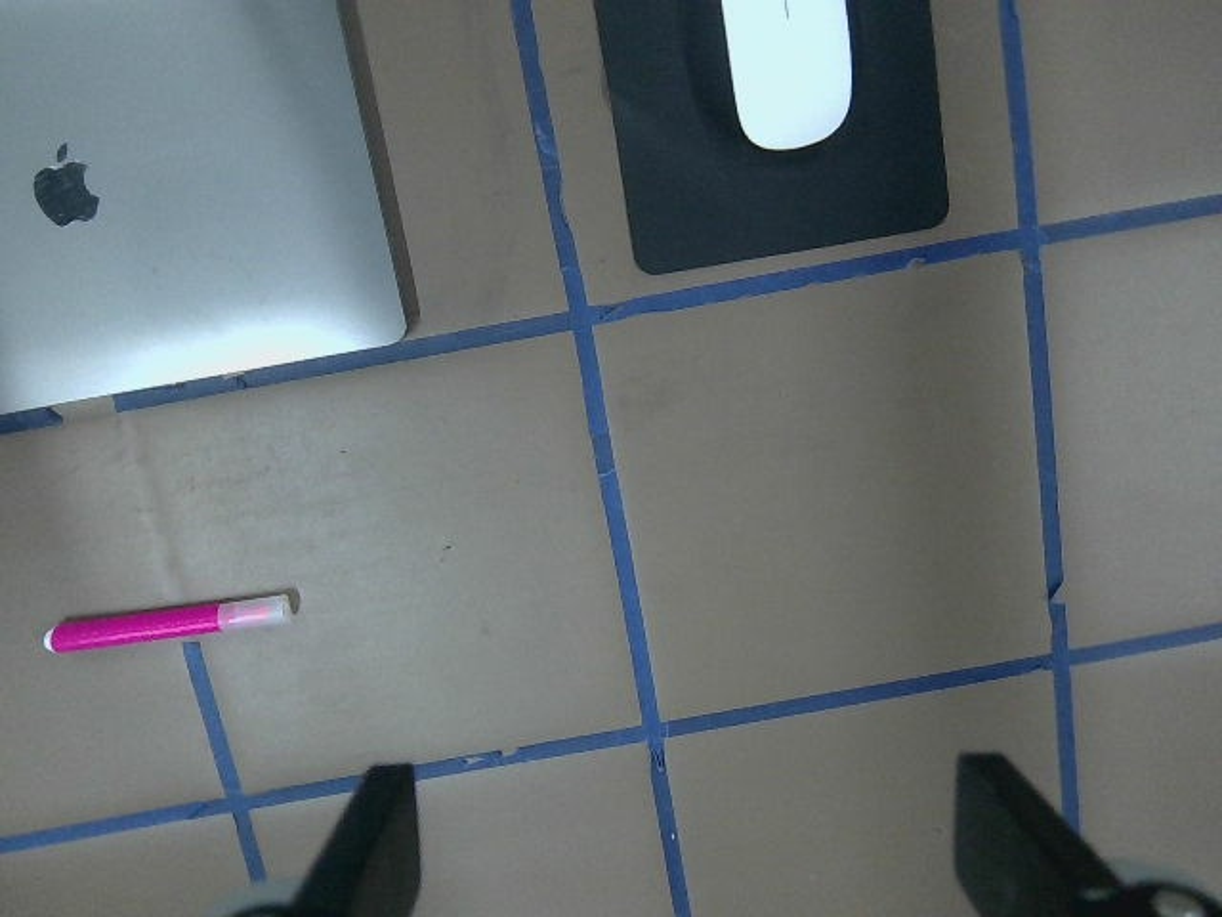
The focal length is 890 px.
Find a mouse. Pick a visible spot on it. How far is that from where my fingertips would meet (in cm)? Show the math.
Where the fingertips would meet: at (680, 778), depth ≈ 16.0 cm
Mouse: at (787, 46), depth ≈ 43.4 cm
Ahead = object depth - fingertip depth = 43.4 - 16.0 = 27.4 cm
Right of the fingertips ≈ 7.3 cm
Down from the fingertips ≈ -25.9 cm
Distance = √(ahead² + right² + down²) = √(27.4² + 7.3² + (-25.9)²) = 38.4 cm
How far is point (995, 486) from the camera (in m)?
0.492
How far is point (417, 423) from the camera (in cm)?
47.7
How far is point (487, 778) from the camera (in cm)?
51.9
